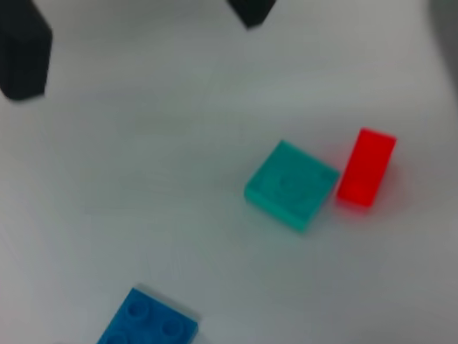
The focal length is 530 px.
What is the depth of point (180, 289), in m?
0.222
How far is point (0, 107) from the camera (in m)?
0.269
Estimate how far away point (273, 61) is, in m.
0.281
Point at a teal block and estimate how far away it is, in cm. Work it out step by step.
Pixel: (291, 186)
Edge pixels: (262, 166), (322, 203)
Size in pixels = √((322 - 262)² + (203 - 166)²) = 70 px
Real size ≈ 3.1 cm
Depth = focal length × real size / size in pixels = 530 × 3.1 / 70 = 23.5 cm
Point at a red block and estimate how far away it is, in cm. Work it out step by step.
Pixel: (367, 165)
Edge pixels: (352, 203), (379, 133)
Size in pixels = √((379 - 352)² + (203 - 133)²) = 75 px
Real size ≈ 3.2 cm
Depth = focal length × real size / size in pixels = 530 × 3.2 / 75 = 22.6 cm
